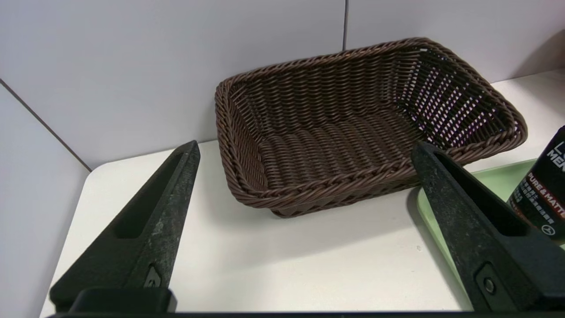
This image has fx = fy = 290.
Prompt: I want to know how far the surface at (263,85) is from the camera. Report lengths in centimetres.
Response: Approximately 37.1cm.

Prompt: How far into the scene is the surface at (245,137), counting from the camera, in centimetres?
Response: Approximately 36.1cm.

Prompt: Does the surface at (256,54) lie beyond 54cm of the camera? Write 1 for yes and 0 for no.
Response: 0

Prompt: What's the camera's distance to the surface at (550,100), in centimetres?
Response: Approximately 42.8cm.

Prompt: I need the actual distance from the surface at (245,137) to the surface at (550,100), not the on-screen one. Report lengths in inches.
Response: Approximately 18.2in.

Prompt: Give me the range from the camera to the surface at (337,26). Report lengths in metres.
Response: Approximately 0.350m.

